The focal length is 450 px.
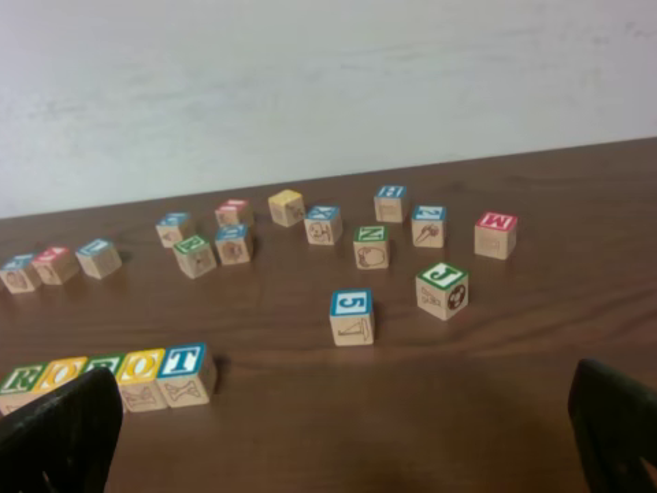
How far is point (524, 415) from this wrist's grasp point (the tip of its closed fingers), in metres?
0.217

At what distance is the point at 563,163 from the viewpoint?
0.555 metres

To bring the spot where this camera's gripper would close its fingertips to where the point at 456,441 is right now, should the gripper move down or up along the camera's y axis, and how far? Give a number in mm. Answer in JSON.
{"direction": "down", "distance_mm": 80}

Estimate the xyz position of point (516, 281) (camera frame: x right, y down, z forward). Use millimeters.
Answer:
(159, 29, 371)

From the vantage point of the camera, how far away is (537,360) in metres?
0.298

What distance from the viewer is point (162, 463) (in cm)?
27.9

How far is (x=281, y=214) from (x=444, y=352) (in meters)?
0.263

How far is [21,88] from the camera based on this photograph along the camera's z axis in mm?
582

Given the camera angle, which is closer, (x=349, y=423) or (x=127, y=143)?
(x=349, y=423)

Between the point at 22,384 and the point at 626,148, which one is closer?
the point at 22,384

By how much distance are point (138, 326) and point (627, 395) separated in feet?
1.312

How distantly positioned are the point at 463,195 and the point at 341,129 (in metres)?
0.187

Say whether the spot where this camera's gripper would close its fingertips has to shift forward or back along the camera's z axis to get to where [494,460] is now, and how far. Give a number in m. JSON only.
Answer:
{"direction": "forward", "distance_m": 0.150}

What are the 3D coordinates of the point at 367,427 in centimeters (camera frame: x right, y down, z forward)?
(2.4, 11.3, 27.7)

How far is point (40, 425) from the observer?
71 millimetres

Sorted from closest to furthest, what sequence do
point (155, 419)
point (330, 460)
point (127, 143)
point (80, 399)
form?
1. point (80, 399)
2. point (330, 460)
3. point (155, 419)
4. point (127, 143)

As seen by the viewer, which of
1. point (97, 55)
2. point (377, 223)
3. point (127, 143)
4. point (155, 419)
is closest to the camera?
point (155, 419)

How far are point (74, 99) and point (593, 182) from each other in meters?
0.655

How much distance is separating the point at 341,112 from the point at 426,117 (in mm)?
112

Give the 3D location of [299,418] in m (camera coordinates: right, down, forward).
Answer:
(-0.019, 0.113, 0.291)

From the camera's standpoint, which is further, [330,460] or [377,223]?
[377,223]

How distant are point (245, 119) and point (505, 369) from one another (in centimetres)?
45.1

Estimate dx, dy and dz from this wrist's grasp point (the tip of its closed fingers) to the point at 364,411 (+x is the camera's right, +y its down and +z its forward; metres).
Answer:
(0.022, 0.072, 0.192)

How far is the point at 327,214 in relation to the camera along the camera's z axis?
0.458 meters

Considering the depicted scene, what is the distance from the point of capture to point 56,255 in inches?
18.95

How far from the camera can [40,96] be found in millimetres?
587

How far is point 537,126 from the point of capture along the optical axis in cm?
58.4
